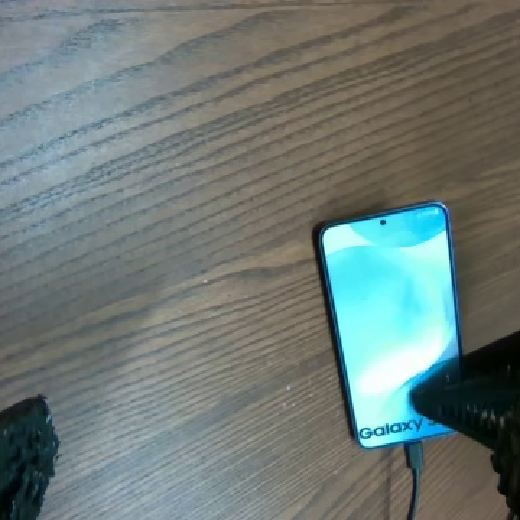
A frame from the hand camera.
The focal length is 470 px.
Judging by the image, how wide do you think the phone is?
Something like 8.1 cm.
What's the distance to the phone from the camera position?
About 27.9 cm.
